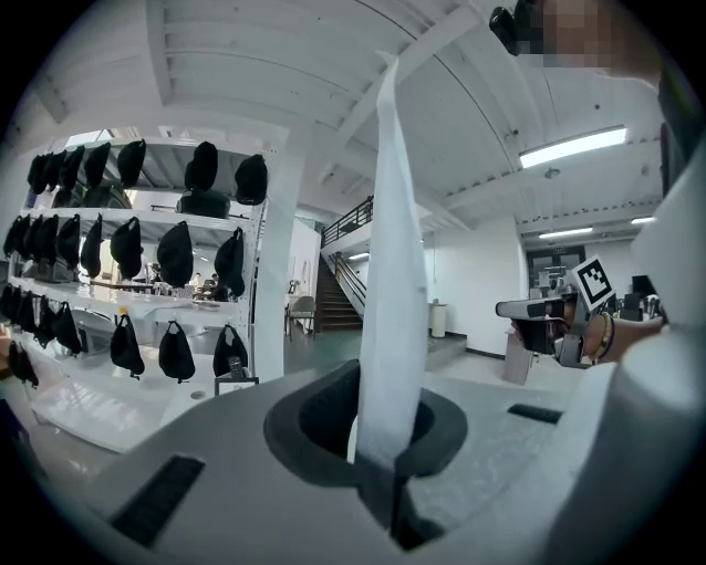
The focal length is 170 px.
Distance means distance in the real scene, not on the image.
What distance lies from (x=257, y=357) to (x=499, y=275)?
3.94 m

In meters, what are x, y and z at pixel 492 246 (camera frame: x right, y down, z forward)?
(2.837, -0.739, 2.752)

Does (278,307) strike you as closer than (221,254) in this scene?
No

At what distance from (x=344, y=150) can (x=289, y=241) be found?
1174 mm

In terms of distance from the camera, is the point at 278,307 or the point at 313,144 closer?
the point at 278,307

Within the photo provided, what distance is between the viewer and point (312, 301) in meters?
2.68

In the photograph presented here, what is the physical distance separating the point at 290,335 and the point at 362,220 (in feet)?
12.25

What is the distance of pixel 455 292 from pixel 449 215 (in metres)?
1.76

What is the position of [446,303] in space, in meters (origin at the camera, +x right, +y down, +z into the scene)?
(2.180, 0.496, 3.579)

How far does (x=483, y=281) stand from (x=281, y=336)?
3.67 m

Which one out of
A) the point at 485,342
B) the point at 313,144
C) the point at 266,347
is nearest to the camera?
the point at 266,347

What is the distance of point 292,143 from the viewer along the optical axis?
118.2 cm

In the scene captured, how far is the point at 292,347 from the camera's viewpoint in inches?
92.50

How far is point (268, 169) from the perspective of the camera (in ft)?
2.28

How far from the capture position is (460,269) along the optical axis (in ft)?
10.97

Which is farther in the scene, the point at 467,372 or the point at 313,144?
the point at 467,372

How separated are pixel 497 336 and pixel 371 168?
3631 mm

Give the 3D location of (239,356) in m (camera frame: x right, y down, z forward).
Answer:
(-0.478, 0.313, 0.594)

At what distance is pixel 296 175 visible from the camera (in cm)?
122.3

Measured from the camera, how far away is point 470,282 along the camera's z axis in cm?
313.7

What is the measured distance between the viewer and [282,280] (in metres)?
1.18

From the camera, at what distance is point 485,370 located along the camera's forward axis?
2.06 metres

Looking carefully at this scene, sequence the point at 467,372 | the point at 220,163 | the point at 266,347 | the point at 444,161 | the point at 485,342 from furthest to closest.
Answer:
the point at 485,342 → the point at 467,372 → the point at 444,161 → the point at 266,347 → the point at 220,163
